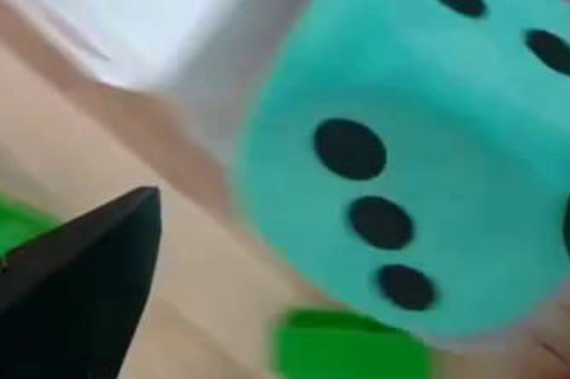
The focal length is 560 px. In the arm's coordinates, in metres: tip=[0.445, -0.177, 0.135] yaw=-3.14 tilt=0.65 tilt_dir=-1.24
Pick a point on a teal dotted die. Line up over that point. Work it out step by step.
Teal dotted die: pixel (444, 110)
Going straight down, the gripper lands at: (378, 218)
Error right in the picture ≈ 0.015 m
Error up in the picture ≈ 0.019 m
Picture right, in the arm's axes = (cos(yaw), sin(yaw)) = (cos(-3.14), sin(-3.14)) = (-1.000, -0.002)
Picture up, in the arm's axes = (-sin(yaw), cos(yaw)) = (0.002, -1.000)
Move = error right · picture right + error up · picture up = 0.015 · (-1.000, -0.002) + 0.019 · (0.002, -1.000) = (-0.015, -0.019) m
Goal = tip + move = (0.445, -0.177) + (-0.015, -0.019) = (0.430, -0.196) m
Distance to move = √((-0.015)² + (-0.019)²) = 0.024 m
Lined up to begin with (within 0.02 m)? 0.024 ≥ 0.02, so no
